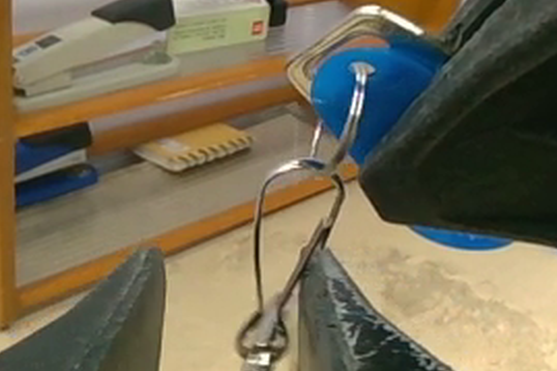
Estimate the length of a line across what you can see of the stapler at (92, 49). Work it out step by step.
True span: about 5.3 cm
Opposite edges: (85, 18), (104, 92)
Span in the image = sqrt((104 - 85)^2 + (92 - 18)^2) = 76 px
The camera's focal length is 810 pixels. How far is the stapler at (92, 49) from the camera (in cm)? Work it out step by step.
Depth = focal length * true span / span in the image = 810 * 5.3 / 76 = 56.5 cm
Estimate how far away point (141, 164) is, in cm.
79.5
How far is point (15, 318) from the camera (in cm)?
56.4
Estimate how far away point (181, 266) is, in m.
0.649
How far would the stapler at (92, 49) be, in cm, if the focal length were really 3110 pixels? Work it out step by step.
Depth = focal length * true span / span in the image = 3110 * 5.3 / 76 = 216.9 cm
